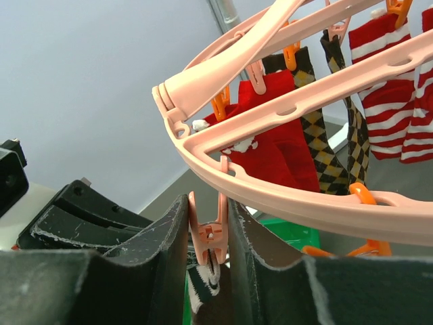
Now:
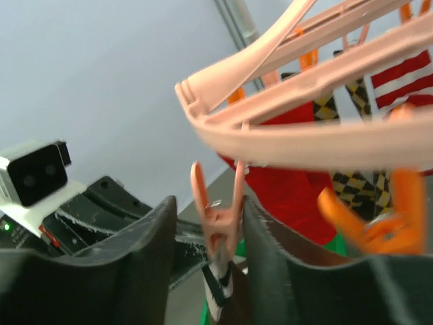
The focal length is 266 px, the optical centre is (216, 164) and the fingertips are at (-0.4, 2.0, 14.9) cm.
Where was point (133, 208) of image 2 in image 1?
[114, 214]
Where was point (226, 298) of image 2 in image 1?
[212, 296]
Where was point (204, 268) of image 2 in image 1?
[190, 269]
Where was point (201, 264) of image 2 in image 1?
[190, 266]
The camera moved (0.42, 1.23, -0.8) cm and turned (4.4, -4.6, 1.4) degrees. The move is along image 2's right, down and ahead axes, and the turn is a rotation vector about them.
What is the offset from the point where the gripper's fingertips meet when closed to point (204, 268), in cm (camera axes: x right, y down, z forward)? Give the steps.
In image 1: (190, 269)
Lens distortion: small
With the camera's turn undone = (190, 269) rotated by (-4.4, 4.6, -1.4) degrees = (214, 293)
Parallax in y = 293 - 268 = 25 px
Pixels from centre = 293 - 164 = 129 px
Depth = (focal length * move down - pixels from centre * move ahead) / parallax = (266 * 1.23 - 129 * (-0.8)) / 25 = (327.18 - (-103.2)) / 25 = 430.38 / 25 = 17.2 cm
Right of the camera = (x - centre x) * depth / focal length = (204 - 216) * 17.2 / 266 = -0.8 cm
Down from the camera = (y - centre y) * depth / focal length = (268 - 164) * 17.2 / 266 = 6.7 cm
From the fingertips = (right, down, depth) - fingertips = (-0.8, 6.7, 17.2) - (-0.4, 2.0, 14.9) = (-0.4, 4.7, 2.3) cm
Between the fingers? no
